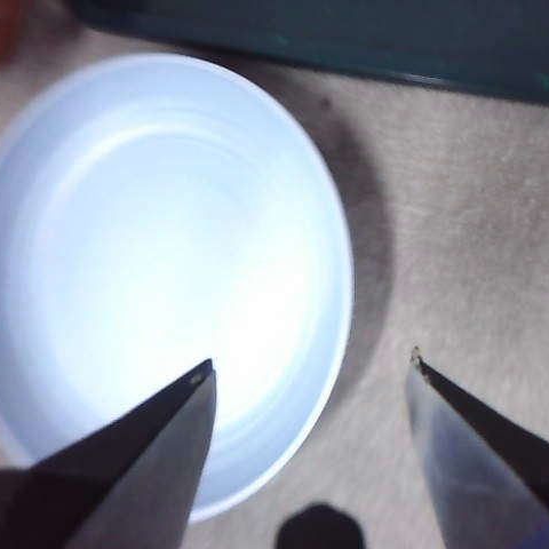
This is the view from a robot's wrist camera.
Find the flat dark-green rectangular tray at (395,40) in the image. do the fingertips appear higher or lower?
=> lower
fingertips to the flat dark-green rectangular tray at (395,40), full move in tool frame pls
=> right: 3.3 centimetres, up: 8.4 centimetres, forward: 12.9 centimetres
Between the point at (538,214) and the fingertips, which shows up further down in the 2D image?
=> the fingertips
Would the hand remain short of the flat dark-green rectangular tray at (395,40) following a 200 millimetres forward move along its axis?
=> no
